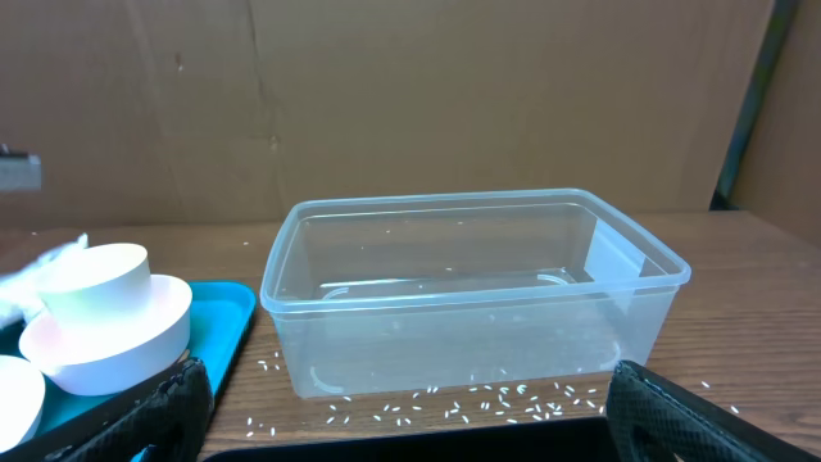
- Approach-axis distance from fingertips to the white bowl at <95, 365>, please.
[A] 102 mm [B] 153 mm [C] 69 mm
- B
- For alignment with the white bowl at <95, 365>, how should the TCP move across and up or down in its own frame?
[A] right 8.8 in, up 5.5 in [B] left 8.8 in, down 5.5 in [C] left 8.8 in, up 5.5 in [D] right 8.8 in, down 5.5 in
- B
